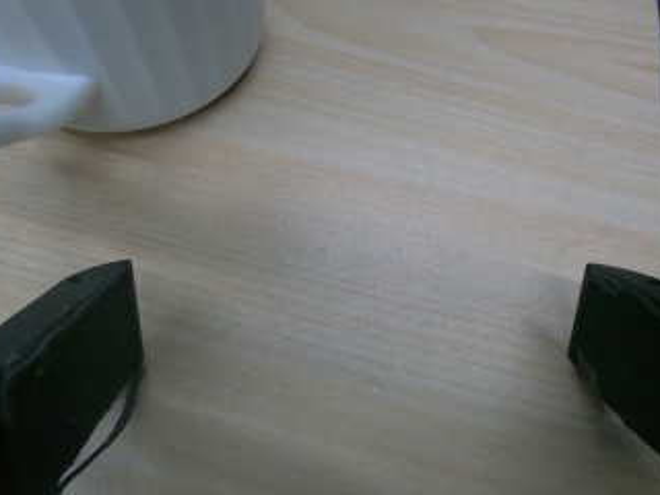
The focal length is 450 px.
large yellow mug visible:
no
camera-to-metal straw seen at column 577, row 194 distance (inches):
can't see any metal straw
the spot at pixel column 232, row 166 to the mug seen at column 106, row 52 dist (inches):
1.5
